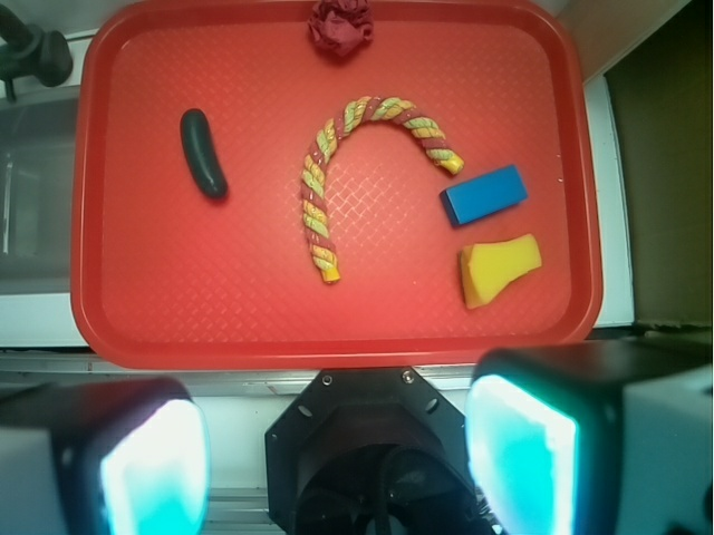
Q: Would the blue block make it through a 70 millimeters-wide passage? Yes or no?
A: Yes.
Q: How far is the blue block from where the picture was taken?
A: 278 millimeters.
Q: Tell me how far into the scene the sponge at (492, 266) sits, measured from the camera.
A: 263 millimeters.
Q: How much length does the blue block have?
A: 63 millimeters.
